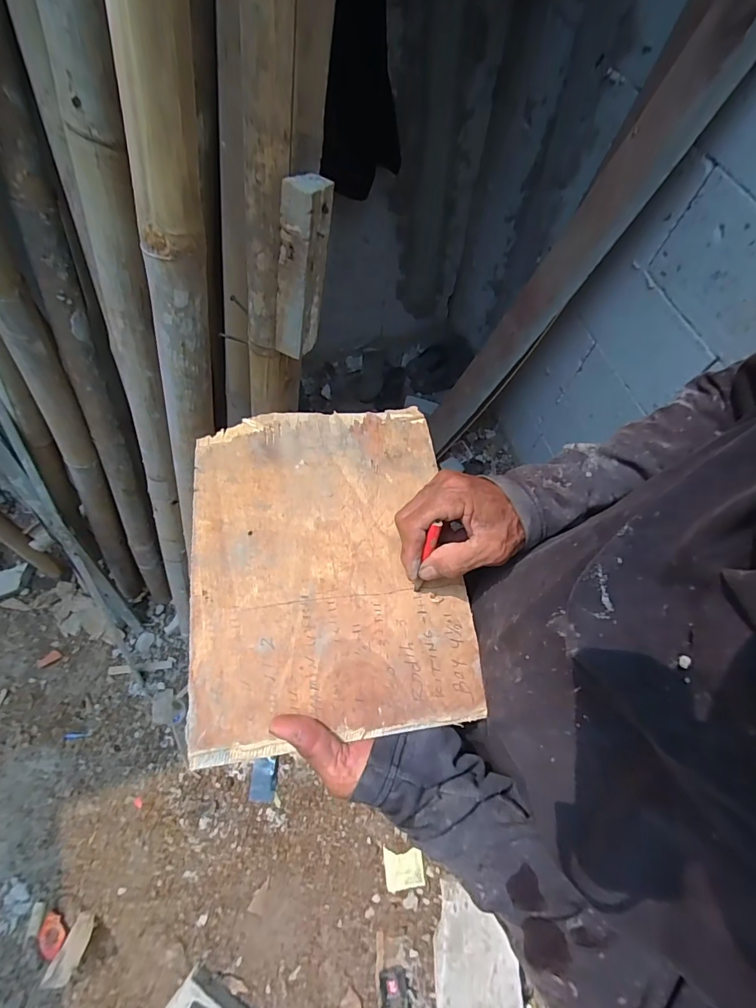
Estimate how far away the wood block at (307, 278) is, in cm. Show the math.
Edge pixels: (307, 172), (299, 360)
True span: about 22.9 cm
Apparent span = sqrt((307 - 299)^2 + (360 - 172)^2) = 188 px
Focal length: about 430 px
Depth = focal length * true span / apparent span = 430 * 22.9 / 188 = 52.4 cm
